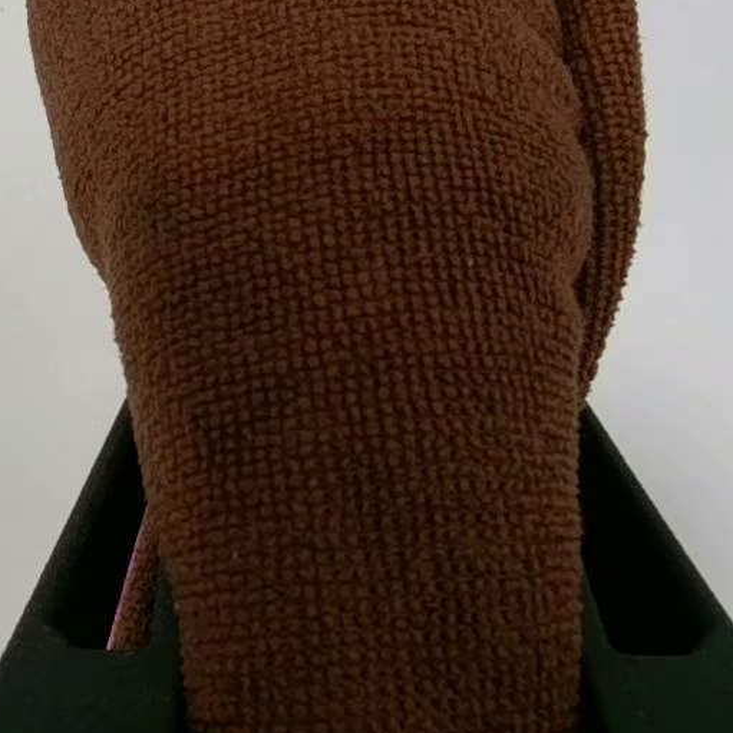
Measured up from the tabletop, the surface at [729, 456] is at 0 cm.
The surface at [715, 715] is 18 cm above the tabletop.
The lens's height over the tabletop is 24 cm.
